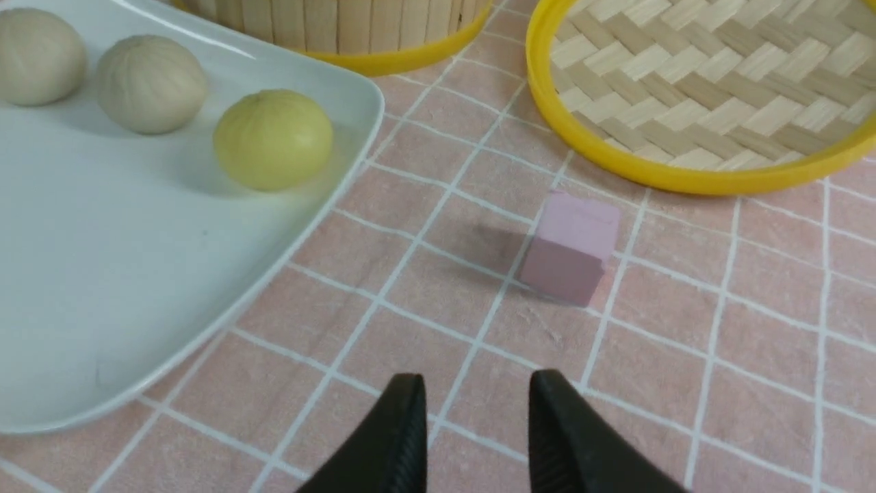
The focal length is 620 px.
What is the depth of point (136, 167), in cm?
30.6
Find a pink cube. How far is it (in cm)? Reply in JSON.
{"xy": [573, 244], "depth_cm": 26.6}
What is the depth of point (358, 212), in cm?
31.0
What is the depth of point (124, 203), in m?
0.291
